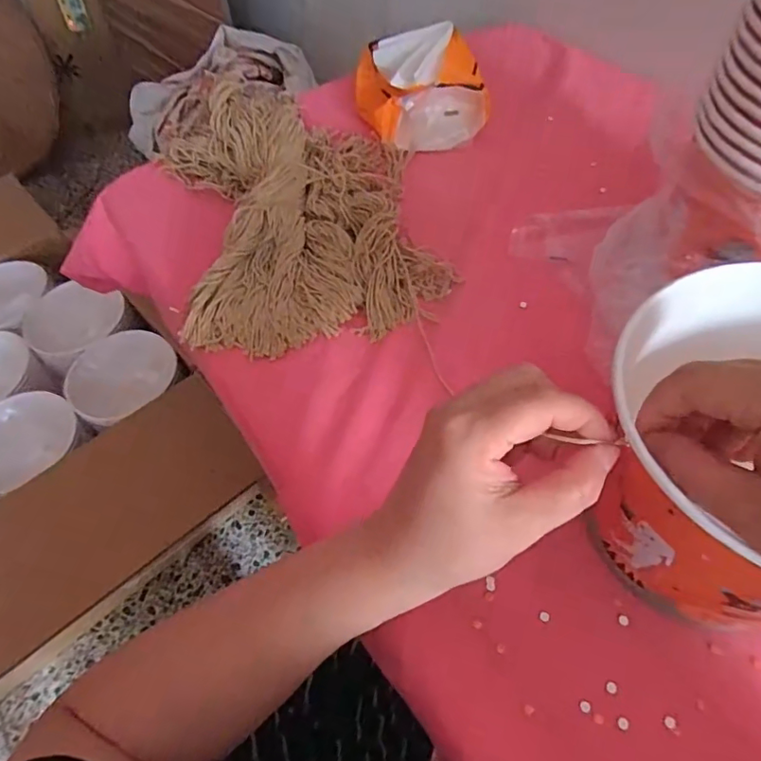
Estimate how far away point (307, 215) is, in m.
0.464
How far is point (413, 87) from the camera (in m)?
0.520
